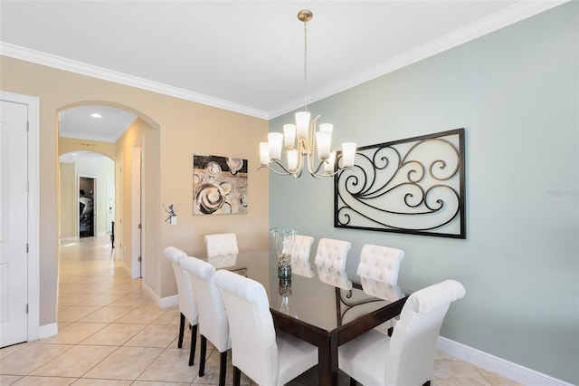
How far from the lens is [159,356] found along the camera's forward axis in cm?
247

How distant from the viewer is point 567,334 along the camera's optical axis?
6.37ft

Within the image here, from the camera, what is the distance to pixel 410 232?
2783 mm

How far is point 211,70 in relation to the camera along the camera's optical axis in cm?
316

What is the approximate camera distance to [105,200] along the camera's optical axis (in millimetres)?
11148

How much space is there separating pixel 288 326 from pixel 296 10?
2.25 metres

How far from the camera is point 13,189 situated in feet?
8.77

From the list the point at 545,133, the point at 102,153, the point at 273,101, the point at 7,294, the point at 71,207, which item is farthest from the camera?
the point at 71,207

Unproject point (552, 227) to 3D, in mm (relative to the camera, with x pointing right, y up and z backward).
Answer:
(1871, -248, -2000)

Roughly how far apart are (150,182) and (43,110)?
1.43 metres

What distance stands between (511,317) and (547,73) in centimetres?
184

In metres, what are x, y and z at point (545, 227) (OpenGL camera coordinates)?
(1.85, -0.25, -2.03)

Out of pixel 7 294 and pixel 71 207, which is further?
pixel 71 207

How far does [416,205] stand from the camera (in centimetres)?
274

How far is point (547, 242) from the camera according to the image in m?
2.02

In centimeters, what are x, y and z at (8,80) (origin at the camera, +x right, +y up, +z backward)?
(-267, 107, -267)

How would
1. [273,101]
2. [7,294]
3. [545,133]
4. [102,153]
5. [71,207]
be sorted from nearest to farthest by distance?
[545,133] < [7,294] < [273,101] < [102,153] < [71,207]

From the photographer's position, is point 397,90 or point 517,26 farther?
point 397,90

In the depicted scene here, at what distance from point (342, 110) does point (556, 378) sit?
121 inches

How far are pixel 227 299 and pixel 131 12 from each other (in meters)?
2.28

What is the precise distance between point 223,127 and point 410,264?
3095 mm

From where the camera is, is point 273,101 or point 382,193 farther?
point 273,101

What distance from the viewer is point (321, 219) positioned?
12.5 feet
